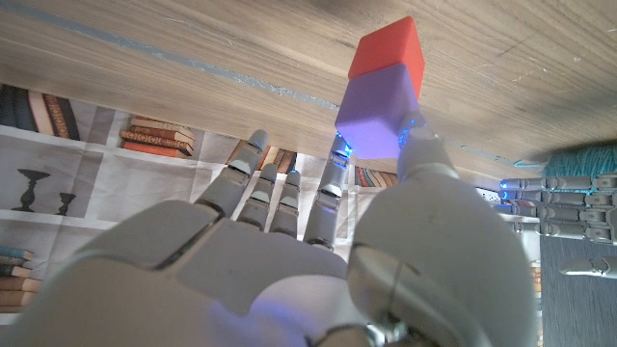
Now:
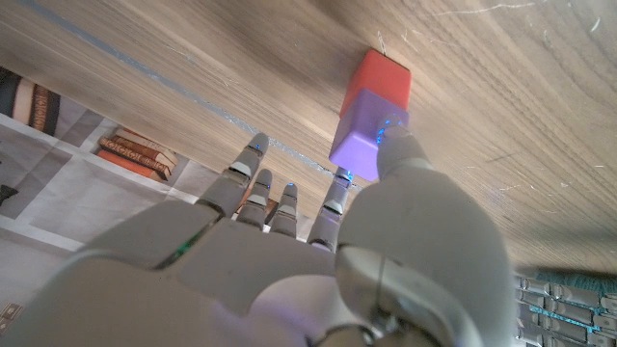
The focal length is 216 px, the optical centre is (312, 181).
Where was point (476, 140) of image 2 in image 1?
[487, 35]
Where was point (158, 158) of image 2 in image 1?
[177, 137]
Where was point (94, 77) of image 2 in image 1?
[99, 71]
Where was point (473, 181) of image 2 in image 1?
[485, 79]
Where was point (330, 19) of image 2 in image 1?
out of view
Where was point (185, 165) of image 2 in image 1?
[203, 137]
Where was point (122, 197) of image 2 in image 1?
[159, 179]
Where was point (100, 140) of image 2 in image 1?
[120, 133]
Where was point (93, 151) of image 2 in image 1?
[119, 145]
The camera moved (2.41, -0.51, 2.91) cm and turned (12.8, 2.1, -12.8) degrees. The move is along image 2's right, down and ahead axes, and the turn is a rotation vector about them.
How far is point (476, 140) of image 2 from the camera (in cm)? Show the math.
Same point in image 1: (487, 35)
Lens distortion: small, but non-square pixels can throw off triangulation
Depth: about 21.3 cm
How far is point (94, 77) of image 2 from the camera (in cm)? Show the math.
Same point in image 1: (99, 71)
Lens distortion: small, but non-square pixels can throw off triangulation
Depth: about 33.0 cm
